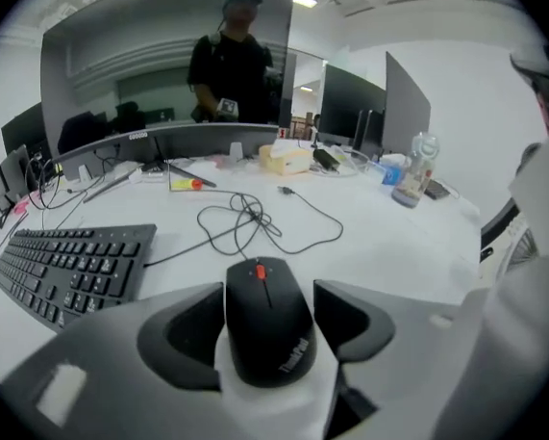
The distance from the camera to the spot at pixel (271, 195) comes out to 25.4 cm.
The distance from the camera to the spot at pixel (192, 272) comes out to 12.5 cm.
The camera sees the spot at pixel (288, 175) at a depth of 33.9 cm.
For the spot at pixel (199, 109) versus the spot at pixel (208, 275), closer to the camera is the spot at pixel (208, 275).
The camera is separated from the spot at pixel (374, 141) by 52.8 cm.
